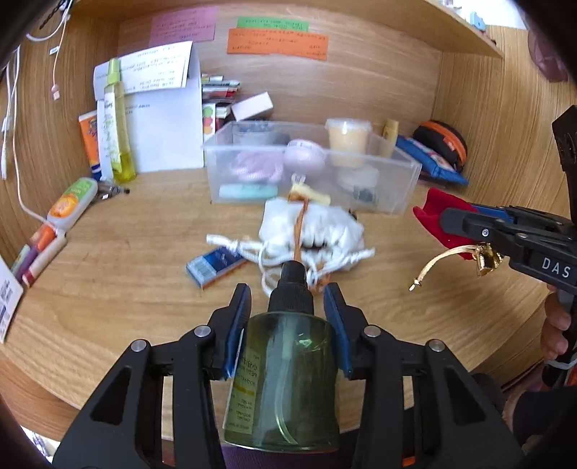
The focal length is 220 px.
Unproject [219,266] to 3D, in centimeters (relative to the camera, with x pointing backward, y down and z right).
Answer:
(-17.1, 2.7, -5.6)

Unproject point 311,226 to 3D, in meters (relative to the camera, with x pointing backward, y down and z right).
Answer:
(-0.164, -0.006, 0.016)

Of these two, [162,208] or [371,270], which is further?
[162,208]

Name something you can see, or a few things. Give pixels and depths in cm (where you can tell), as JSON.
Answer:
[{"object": "clear bin", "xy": [404, 170]}, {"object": "bottle", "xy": [285, 375], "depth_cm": 6.1}, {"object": "white bag", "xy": [310, 227], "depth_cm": 16.2}, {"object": "desk", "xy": [108, 289], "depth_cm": 14.0}, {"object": "small blue box", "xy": [213, 265], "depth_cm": 17.1}]

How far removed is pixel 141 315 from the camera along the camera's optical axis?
0.130 m

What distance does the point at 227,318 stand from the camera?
86mm

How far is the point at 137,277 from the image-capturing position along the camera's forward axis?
0.516ft

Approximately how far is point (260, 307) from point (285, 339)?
0.273 feet

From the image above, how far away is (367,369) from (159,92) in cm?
40.7

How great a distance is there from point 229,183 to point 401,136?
0.440m

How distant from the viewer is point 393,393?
0.046m

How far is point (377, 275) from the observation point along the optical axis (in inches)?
7.39

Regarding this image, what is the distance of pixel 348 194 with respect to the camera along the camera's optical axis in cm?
25.7

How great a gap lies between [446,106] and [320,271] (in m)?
0.560

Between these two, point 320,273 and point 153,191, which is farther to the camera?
point 153,191

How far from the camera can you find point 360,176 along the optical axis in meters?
0.241

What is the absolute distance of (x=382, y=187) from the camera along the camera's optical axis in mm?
250

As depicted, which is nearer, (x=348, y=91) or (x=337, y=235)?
(x=337, y=235)
